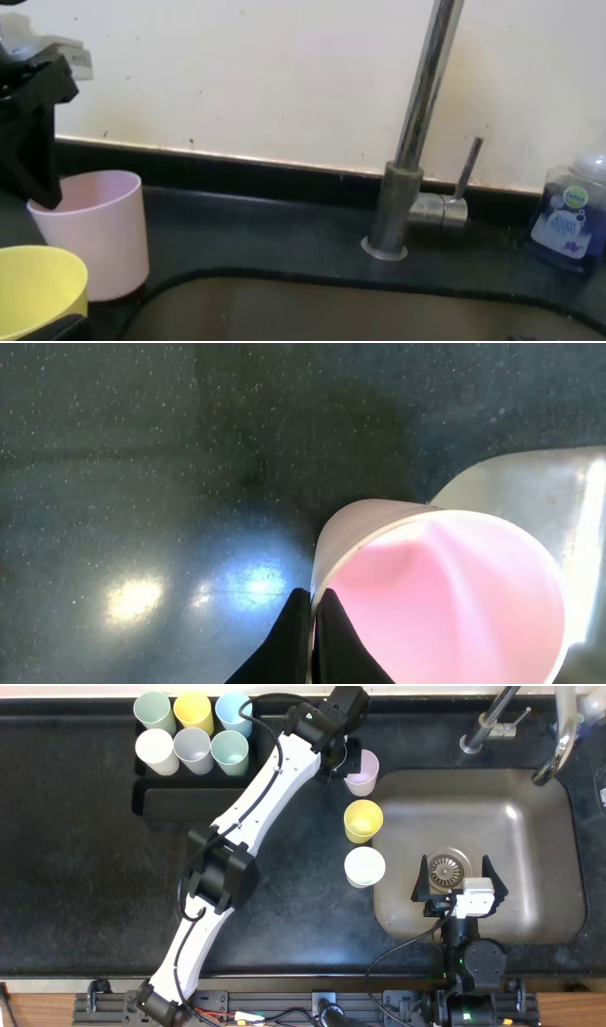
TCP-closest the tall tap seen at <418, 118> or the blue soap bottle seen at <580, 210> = tall tap
